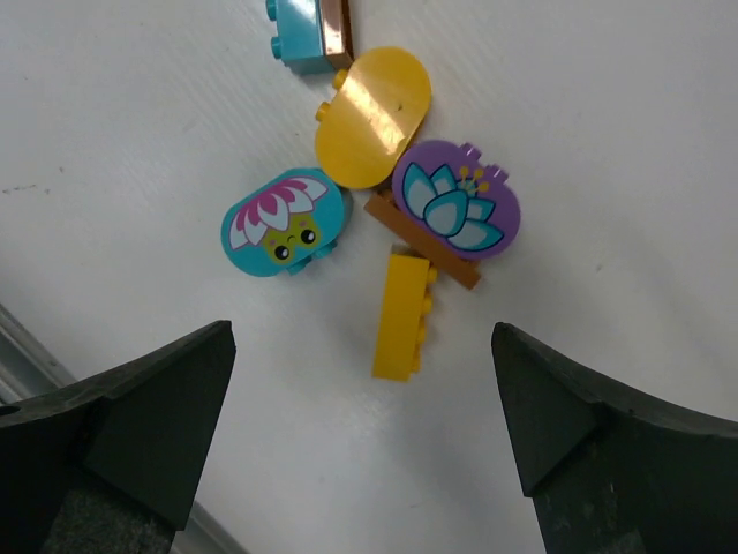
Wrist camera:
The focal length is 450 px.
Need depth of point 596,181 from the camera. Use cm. 22.6cm
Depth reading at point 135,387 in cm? 9.0cm
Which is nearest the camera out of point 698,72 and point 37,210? point 698,72
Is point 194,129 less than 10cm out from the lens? no
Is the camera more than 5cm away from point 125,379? yes
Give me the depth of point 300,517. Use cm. 28.5cm
